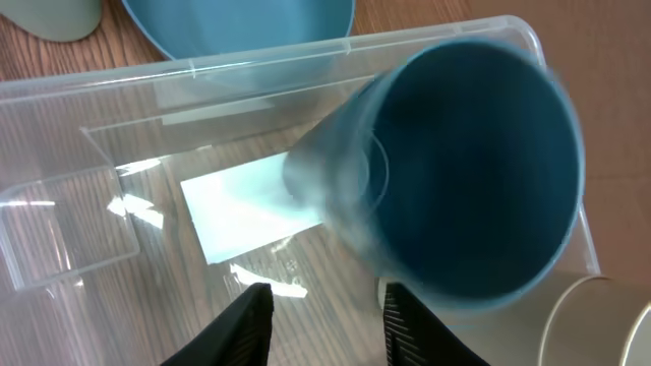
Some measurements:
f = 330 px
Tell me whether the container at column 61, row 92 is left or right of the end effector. Left
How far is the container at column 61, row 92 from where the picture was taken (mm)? 128 mm
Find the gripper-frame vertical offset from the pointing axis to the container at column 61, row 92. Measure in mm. Up 50 mm
